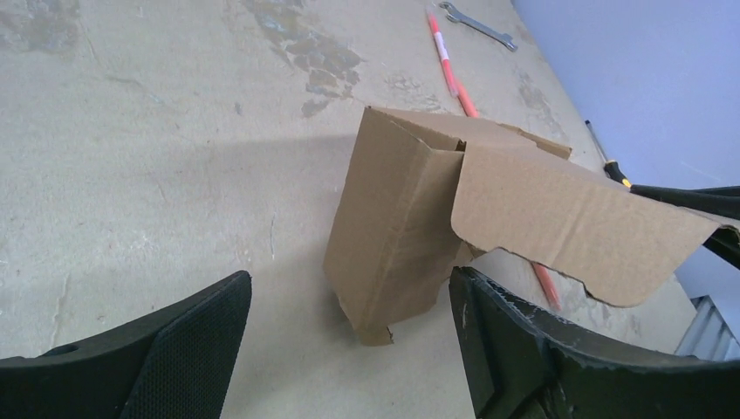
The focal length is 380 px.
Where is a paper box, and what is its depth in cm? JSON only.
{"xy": [463, 188], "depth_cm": 13.6}
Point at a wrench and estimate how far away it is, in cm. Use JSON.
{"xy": [507, 39], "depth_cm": 62.1}
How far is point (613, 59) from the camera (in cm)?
66.9
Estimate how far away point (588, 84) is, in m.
0.705
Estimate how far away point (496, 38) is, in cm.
60.3
